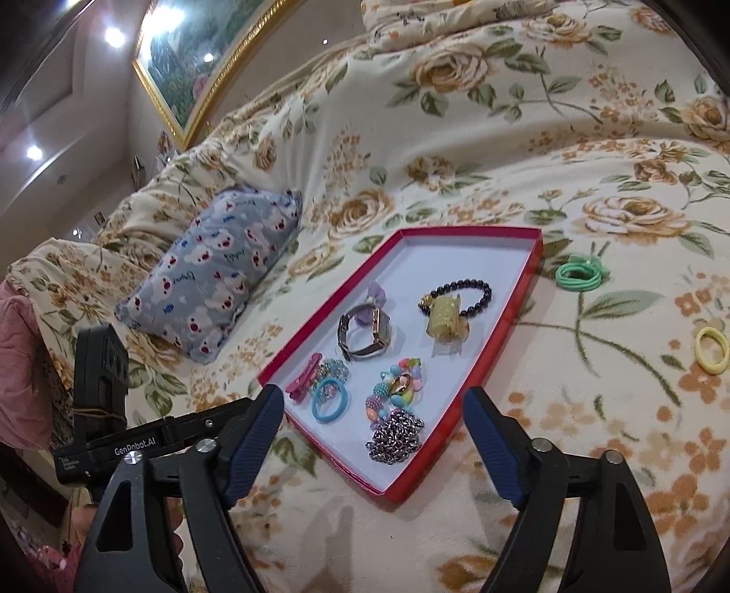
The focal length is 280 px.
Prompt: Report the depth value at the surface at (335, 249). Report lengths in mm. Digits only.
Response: 597

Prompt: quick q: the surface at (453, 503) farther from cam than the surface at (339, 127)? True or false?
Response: False.

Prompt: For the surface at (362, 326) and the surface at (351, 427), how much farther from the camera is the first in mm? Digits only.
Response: 98

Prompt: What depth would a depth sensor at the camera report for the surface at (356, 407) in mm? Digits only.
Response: 236

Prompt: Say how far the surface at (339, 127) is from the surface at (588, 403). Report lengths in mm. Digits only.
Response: 693

